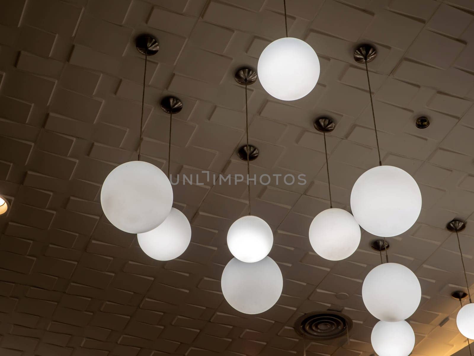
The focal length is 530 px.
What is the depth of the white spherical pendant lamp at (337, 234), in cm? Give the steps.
Edge pixels: (333, 207), (333, 261)
Actual span ~ 22.4 cm
Span in pixels = 261 - 207 = 54 px
Depth = focal length * actual span / span in pixels = 530 * 22.4 / 54 = 219.9 cm
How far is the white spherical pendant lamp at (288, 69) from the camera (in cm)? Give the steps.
Edge pixels: (287, 36), (287, 101)
Actual span ~ 24.4 cm
Span in pixels = 101 - 36 = 65 px
Depth = focal length * actual span / span in pixels = 530 * 24.4 / 65 = 199.0 cm
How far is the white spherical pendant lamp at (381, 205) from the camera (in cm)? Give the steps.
Edge pixels: (350, 201), (422, 201)
Actual span ~ 25.7 cm
Span in pixels = 422 - 350 = 72 px
Depth = focal length * actual span / span in pixels = 530 * 25.7 / 72 = 189.2 cm
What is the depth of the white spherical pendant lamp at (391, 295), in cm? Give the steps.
Edge pixels: (361, 292), (421, 292)
Actual span ~ 25.6 cm
Span in pixels = 421 - 361 = 60 px
Depth = focal length * actual span / span in pixels = 530 * 25.6 / 60 = 226.1 cm
